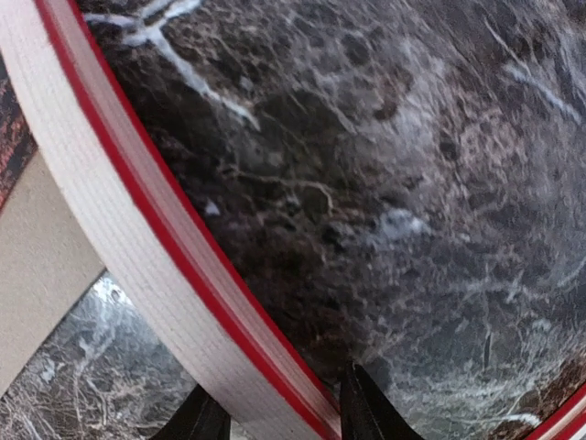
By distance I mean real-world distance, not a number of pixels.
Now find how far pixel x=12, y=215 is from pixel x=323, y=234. Somewhere around 10.9 centimeters.
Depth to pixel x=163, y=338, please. 6.7 centimeters.
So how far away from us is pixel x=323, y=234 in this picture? Estimated at 8.9 centimeters.
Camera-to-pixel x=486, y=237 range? Roughly 9.1 centimeters.
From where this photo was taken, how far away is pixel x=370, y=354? Roughly 9.6 centimeters.
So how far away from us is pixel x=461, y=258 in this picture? I'd say 9.2 centimeters.
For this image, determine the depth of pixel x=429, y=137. The camera is 8.5 centimeters from pixel x=429, y=137.
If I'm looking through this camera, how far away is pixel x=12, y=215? Somewhere near 8.3 centimeters.
